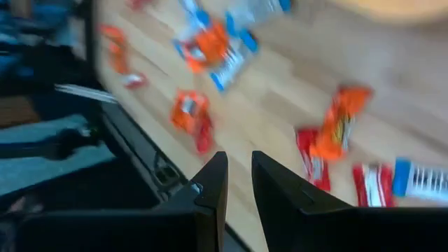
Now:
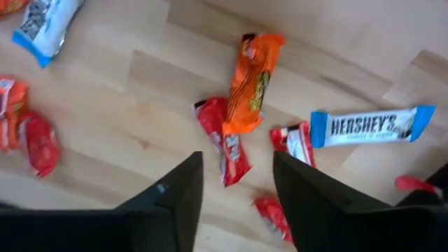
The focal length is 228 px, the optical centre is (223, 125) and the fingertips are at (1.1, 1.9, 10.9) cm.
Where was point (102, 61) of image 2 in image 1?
[249, 93]
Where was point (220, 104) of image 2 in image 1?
[312, 133]
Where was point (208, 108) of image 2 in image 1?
[303, 133]
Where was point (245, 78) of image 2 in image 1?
[333, 117]
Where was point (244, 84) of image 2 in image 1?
[332, 122]
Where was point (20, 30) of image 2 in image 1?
[215, 72]
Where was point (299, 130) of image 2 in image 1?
[377, 171]
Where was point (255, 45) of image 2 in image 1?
[343, 94]
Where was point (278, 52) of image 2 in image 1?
[362, 101]
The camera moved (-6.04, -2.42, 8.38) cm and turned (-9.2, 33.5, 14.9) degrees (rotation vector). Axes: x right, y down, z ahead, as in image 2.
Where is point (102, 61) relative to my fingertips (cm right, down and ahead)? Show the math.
Match in image 1: (249, 93)
Lens distortion: small, but the shift is too small to rely on once the turn is undone
Depth by eye ~ 19.5 cm
Right of the camera = (x - centre x) * depth / focal length = (102 - 223) * 19.5 / 228 = -10.3 cm
Down from the camera = (y - centre y) * depth / focal length = (61 - 125) * 19.5 / 228 = -5.5 cm
Offset = (right, down, depth) - fingertips = (-10.3, -5.5, 19.5) - (1.1, 1.9, 10.9) = (-11.4, -7.4, 8.6) cm
Between the fingers? no
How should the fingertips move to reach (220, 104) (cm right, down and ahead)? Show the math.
Match in image 1: (312, 133)
Lens distortion: small
Without the rotation = (312, 133) rotated by (9.2, -33.5, -14.9) degrees = (169, 91)
Shift in x = 169 - 220 = -51 px
Pixels from centre = 169 - 223 = -54 px
Depth = (focal length * move right - pixels from centre * move ahead) / shift = (228 * (-6.04) - (-54) * 8.38) / (-51) = (-1377.12 - (-452.52)) / (-51) = -924.6 / (-51) = 18.1 cm
Right of the camera = (x - centre x) * depth / focal length = (220 - 223) * 18.1 / 228 = -0.2 cm
Down from the camera = (y - centre y) * depth / focal length = (104 - 125) * 18.1 / 228 = -1.7 cm
Offset = (right, down, depth) - fingertips = (-0.2, -1.7, 18.1) - (1.1, 1.9, 10.9) = (-1.3, -3.6, 7.2) cm
Between the fingers? no
